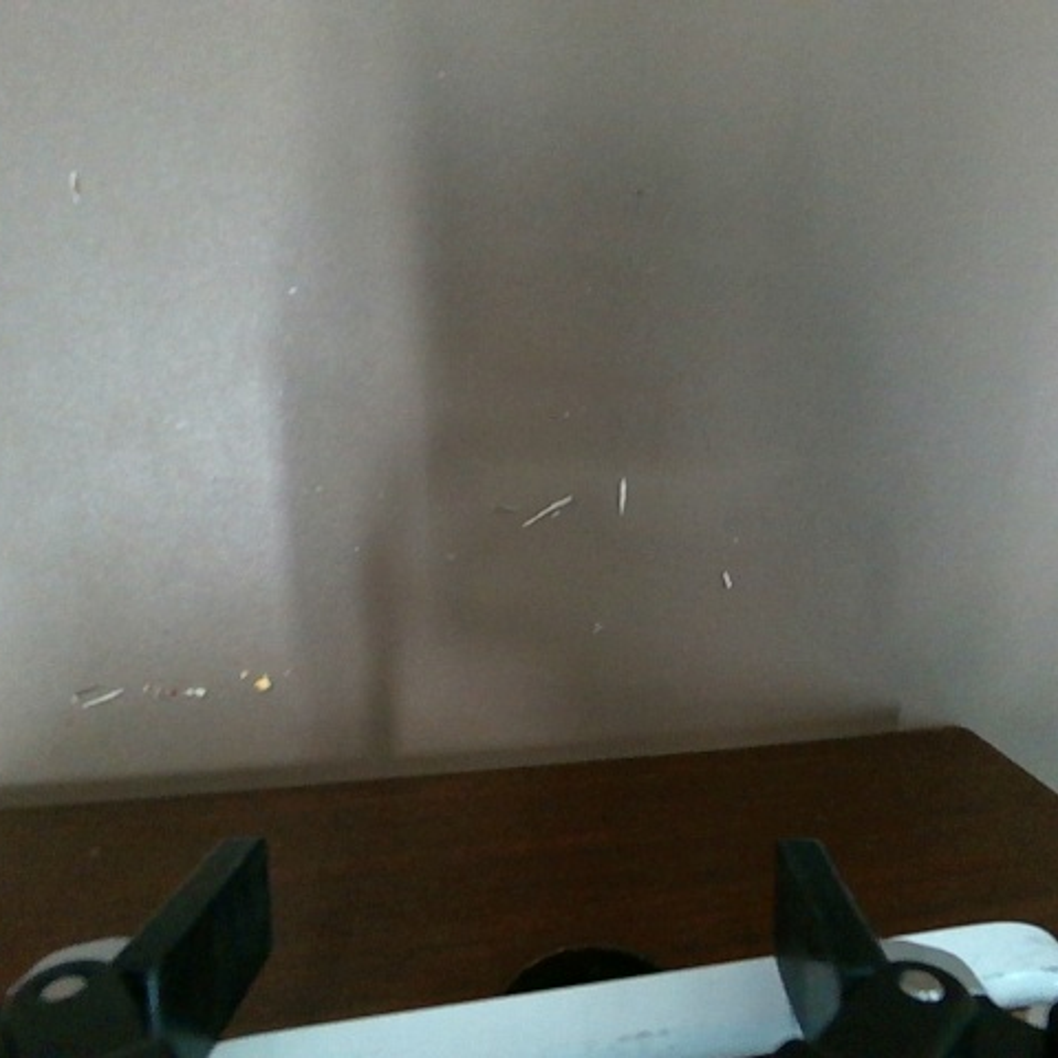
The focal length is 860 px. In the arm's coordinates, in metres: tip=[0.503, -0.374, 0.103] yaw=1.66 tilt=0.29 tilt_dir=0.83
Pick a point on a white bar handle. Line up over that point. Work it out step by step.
White bar handle: pixel (589, 1017)
Spot straight below the gripper: (467, 634)
Offset right in the picture ≈ 0.008 m
Offset up in the picture ≈ -0.016 m
Picture right, in the arm's axes = (cos(yaw), sin(yaw)) = (cos(1.66), sin(1.66)) = (-0.089, 0.996)
Picture up, in the arm's axes = (-sin(yaw), cos(yaw)) = (-0.996, -0.089)
Move = offset right × picture right + offset up × picture up = 0.008 × (-0.089, 0.996) + (-0.016) × (-0.996, -0.089) = (0.015, 0.009) m
New position = tip + move = (0.503, -0.374) + (0.015, 0.009) = (0.518, -0.365) m
Distance to move = √(0.015² + 0.009²) = 0.017 m
Lined up already (within 0.02 m)? 0.017 < 0.02, so yes
